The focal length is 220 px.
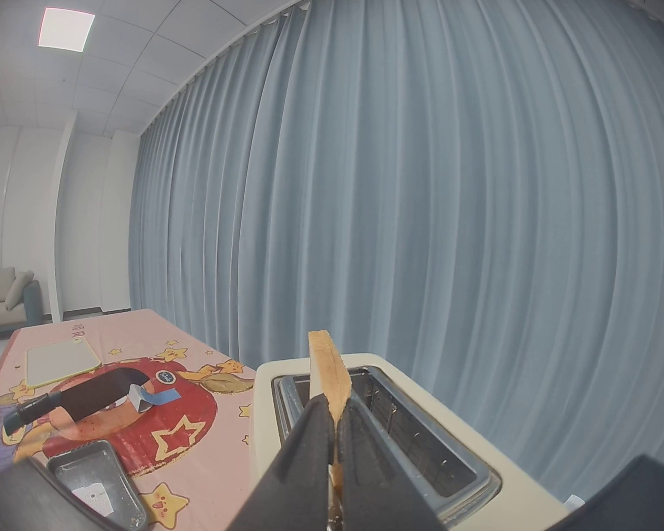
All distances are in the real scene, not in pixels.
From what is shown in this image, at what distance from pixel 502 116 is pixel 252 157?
3.744 feet

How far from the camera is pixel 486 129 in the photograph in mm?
628

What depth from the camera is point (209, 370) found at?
1.370 ft

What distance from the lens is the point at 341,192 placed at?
34.98 inches

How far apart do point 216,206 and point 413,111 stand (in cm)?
120.5

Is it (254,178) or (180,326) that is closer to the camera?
(254,178)

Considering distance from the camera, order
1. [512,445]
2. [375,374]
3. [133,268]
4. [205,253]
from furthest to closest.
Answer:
[133,268] → [205,253] → [512,445] → [375,374]

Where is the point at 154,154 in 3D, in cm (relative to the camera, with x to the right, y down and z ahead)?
(-212.2, -137.6, 212.0)

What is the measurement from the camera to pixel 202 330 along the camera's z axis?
147.6 cm

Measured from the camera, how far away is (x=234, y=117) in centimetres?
122.7

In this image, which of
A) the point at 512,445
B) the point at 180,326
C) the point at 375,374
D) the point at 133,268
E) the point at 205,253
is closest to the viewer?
the point at 375,374

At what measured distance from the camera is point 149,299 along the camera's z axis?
6.959 ft

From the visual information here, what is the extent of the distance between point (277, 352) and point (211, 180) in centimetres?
118.9

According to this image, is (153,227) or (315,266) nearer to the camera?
(315,266)

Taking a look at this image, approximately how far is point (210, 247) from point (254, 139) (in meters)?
0.723

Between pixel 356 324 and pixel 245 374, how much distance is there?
0.514 meters

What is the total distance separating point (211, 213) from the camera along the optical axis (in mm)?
1345

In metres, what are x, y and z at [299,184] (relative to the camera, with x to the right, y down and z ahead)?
(-0.154, -0.388, 1.037)

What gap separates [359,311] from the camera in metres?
0.844

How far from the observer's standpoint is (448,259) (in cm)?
67.5

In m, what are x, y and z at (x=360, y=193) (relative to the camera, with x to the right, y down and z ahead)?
(0.107, -0.279, 0.838)

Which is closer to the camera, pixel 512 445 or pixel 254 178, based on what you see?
pixel 512 445

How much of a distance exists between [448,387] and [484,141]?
89.0cm
